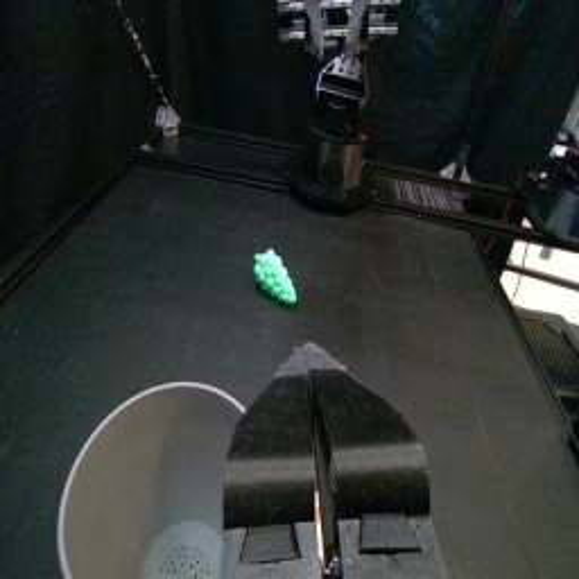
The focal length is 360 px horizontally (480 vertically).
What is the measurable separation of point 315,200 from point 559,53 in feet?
2.314

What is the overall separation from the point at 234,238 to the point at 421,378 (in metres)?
0.345

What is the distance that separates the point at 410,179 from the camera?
0.885 meters

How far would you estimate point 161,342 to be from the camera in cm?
43.6

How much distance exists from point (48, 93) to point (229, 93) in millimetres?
474

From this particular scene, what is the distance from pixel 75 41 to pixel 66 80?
0.180 feet

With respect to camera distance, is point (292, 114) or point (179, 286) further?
point (292, 114)

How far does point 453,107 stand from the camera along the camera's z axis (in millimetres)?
925

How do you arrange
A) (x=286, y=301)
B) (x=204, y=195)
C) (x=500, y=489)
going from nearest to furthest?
1. (x=500, y=489)
2. (x=286, y=301)
3. (x=204, y=195)

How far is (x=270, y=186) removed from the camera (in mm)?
748

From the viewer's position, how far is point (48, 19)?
56.2cm

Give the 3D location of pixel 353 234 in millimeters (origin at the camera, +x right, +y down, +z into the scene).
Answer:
(121, -78, 669)

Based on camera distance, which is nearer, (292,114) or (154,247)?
(154,247)

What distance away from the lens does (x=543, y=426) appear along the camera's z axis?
0.414 meters

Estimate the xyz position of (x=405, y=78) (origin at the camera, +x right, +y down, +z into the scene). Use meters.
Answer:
(0.302, -0.410, 0.911)

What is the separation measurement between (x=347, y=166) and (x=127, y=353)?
0.488 metres

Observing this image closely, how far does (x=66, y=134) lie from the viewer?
61.8cm

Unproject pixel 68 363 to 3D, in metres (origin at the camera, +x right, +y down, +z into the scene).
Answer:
(-0.255, 0.064, 0.405)

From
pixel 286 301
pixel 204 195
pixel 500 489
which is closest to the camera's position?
pixel 500 489

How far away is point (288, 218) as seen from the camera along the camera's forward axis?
26.84 inches

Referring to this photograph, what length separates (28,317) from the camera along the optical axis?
1.476 ft

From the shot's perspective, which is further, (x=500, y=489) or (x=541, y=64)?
(x=541, y=64)

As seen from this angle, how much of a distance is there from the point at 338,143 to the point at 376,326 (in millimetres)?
310
